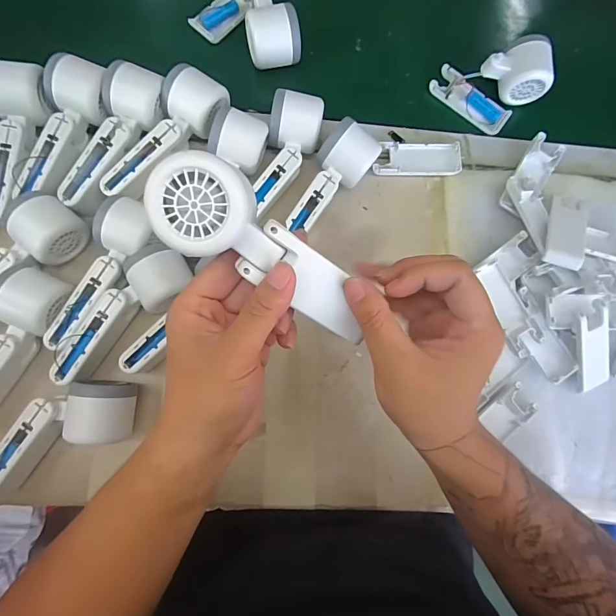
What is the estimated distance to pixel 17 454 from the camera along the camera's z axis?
0.341 meters

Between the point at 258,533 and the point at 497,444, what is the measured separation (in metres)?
0.281

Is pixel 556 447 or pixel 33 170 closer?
pixel 33 170

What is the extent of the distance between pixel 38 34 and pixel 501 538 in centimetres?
83.8

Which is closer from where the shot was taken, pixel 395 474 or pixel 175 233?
pixel 175 233

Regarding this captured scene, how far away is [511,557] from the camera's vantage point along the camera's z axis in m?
0.270

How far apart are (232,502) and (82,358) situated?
209 millimetres

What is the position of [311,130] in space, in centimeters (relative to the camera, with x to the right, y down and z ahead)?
(0.4, -19.1, 40.3)

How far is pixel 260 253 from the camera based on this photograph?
231mm

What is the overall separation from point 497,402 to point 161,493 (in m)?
0.351

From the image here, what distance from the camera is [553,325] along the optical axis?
0.402m

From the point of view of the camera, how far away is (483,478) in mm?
252

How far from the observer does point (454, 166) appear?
443mm

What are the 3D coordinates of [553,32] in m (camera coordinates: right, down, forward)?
(0.525, -0.590, 0.800)

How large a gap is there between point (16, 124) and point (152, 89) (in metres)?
0.139

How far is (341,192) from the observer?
45.2cm

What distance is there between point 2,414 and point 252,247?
34.9 centimetres

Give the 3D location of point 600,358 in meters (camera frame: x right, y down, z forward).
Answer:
(0.317, 0.055, 0.406)

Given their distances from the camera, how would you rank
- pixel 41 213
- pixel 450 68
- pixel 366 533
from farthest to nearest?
pixel 450 68, pixel 366 533, pixel 41 213

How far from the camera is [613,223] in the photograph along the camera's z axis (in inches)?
18.14

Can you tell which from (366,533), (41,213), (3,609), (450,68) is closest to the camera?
(3,609)

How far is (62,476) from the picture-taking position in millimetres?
393

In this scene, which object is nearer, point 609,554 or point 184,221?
point 184,221
